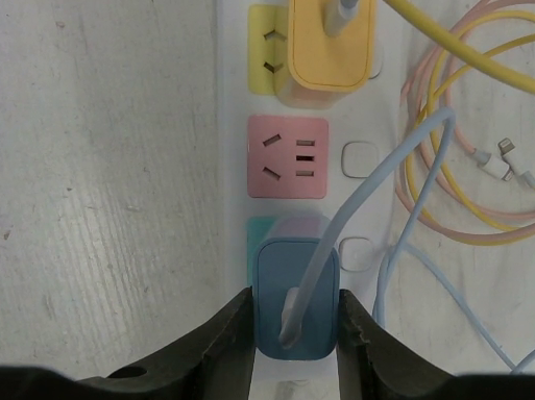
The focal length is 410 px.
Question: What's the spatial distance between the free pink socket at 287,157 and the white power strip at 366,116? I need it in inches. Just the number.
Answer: 1.6

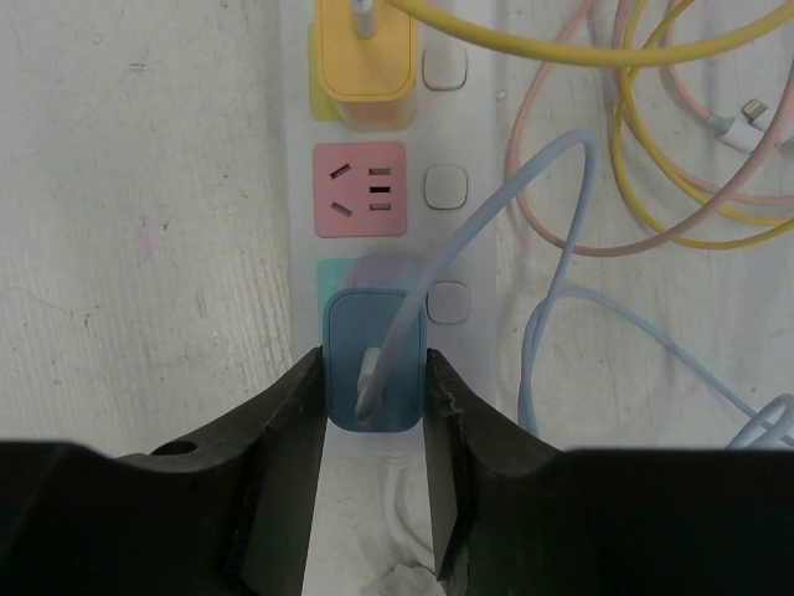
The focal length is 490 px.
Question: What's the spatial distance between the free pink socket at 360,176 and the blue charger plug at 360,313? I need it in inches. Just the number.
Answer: 2.7

